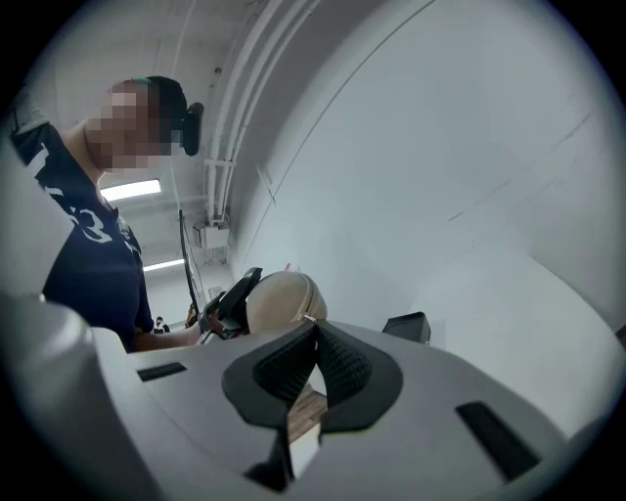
Tell me the distance from the camera to the spot at (278, 293). -> From the lens, the spot at (278, 293) is about 14 centimeters away.
Checking: how far is the surface at (380, 202) from my camera right now? -> The distance from the camera to the surface at (380, 202) is 76 centimeters.
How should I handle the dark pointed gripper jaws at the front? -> Keep fingers clear of the closing tips
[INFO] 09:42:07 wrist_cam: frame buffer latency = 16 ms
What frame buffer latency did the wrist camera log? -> The log shows a frame buffer latency of 16 ms.
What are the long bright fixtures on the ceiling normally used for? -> Lighting the room
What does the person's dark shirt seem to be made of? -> It seems to be made of soft fabric.
